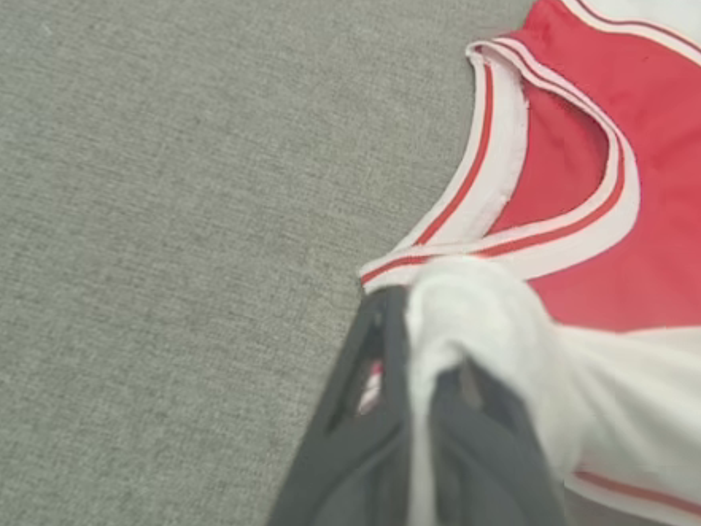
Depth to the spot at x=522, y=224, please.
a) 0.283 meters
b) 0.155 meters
a)

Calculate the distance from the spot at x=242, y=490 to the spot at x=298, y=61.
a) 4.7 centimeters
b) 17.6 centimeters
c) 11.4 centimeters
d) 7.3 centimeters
b)

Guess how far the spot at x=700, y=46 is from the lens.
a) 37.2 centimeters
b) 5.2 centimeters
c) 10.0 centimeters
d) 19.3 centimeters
a)

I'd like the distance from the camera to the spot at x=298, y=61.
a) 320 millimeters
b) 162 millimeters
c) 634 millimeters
a)

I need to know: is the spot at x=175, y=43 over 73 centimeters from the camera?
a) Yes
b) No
b)

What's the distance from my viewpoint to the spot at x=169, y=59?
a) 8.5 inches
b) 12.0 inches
b)

